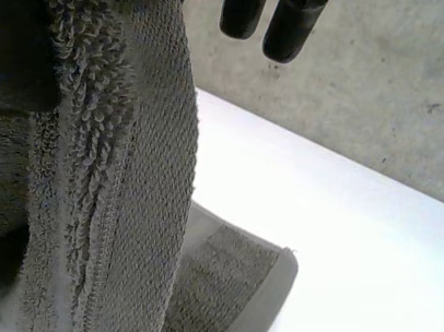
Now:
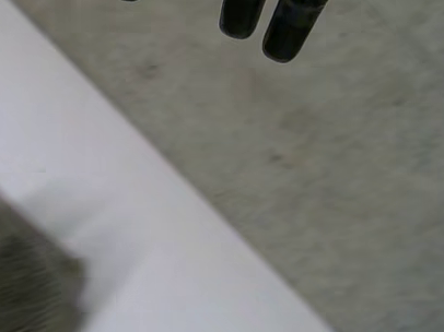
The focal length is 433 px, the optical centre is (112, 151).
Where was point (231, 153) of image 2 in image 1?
[383, 117]
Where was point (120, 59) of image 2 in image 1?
[245, 70]
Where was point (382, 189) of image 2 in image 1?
out of view
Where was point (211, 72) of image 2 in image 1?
[336, 51]
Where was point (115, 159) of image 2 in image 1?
[275, 157]
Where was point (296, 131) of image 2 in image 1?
out of view
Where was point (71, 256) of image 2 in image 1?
[276, 244]
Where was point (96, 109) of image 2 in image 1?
[239, 120]
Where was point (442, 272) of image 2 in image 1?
out of view
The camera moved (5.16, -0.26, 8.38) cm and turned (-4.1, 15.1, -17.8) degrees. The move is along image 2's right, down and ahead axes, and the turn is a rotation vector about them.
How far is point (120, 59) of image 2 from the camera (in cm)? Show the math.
In image 1: (245, 70)
Lens distortion: small
Corrected for the turn = (245, 70) rotated by (4.1, -15.1, 17.8) degrees = (152, 69)
Parallax in x = 152 − 120 = 32 px
Pixels from centre = 152 − 112 = 40 px
Depth = (focal length × move right − pixels from centre × move ahead) / parallax = (433 × 5.16 − 40 × 8.38) / 32 = (2234.28 − 335.2) / 32 = 1899.08 / 32 = 59.3 cm
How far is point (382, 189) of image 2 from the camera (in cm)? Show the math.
In image 1: out of view, so can't triangulate
Depth ≈ 50.8 cm
